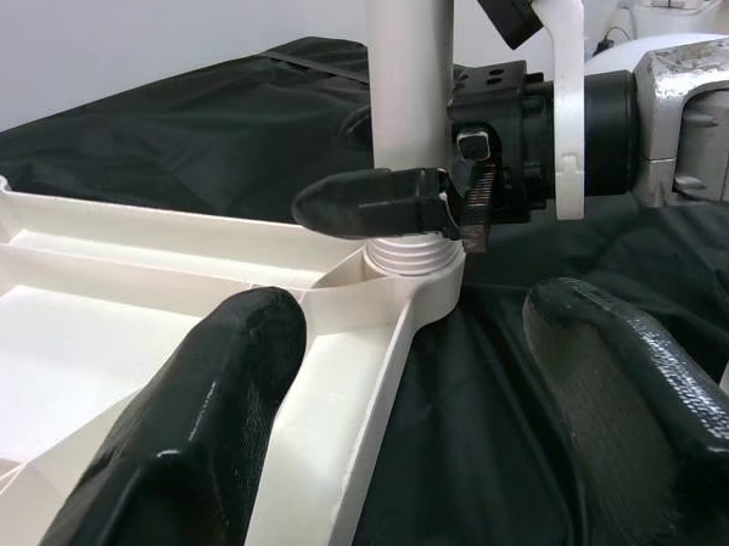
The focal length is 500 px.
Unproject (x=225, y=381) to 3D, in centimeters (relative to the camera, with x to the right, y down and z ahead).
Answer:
(-1.8, 1.4, 6.5)

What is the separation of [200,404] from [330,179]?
164 mm

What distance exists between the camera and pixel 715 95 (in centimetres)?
15.8

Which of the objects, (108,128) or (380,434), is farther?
(108,128)

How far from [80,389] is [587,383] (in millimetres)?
235

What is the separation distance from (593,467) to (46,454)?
18.4cm

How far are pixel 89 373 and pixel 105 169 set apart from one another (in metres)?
0.20

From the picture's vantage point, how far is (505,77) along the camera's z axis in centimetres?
19.7

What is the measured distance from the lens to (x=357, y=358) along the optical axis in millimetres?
232

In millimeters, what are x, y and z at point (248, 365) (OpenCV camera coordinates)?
(-16, 13, 71)

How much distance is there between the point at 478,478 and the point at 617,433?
0.499 feet

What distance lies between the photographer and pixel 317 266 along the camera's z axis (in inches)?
10.81

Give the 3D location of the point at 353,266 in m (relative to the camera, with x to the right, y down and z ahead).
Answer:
(-0.005, -0.003, 0.249)

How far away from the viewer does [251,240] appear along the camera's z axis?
0.27 meters

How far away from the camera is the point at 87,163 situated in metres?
0.40

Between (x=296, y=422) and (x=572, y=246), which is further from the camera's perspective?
(x=572, y=246)

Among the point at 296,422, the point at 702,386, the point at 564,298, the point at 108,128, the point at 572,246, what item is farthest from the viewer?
the point at 108,128

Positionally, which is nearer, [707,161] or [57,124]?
[707,161]

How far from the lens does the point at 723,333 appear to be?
10.11 inches

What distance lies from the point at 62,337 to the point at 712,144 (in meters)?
0.30

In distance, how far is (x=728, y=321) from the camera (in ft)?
0.86

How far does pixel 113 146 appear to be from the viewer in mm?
416

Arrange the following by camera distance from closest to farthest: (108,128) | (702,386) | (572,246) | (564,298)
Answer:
(702,386), (564,298), (572,246), (108,128)
